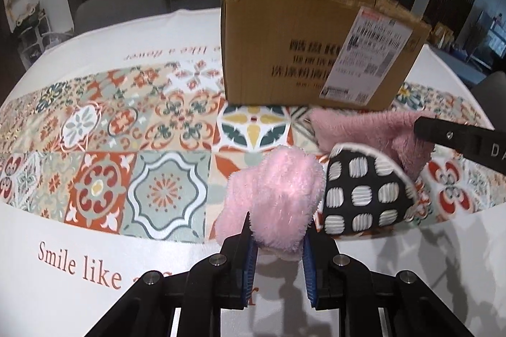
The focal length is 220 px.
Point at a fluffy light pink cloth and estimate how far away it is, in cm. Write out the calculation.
Pixel: (280, 193)
Edge pixels: (258, 242), (288, 147)
Size in the image = sqrt((288 - 258)^2 + (242 - 147)^2) = 100 px
Actual size: about 4.8 cm
Distance from the camera = focal length * actual size / size in the image = 220 * 4.8 / 100 = 10.6 cm
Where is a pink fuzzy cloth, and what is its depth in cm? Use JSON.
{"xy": [388, 131], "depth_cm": 17.7}
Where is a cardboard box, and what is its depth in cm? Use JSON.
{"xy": [286, 26], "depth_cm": 18.2}
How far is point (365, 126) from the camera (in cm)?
19.0
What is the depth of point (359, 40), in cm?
19.7
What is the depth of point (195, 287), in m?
0.06
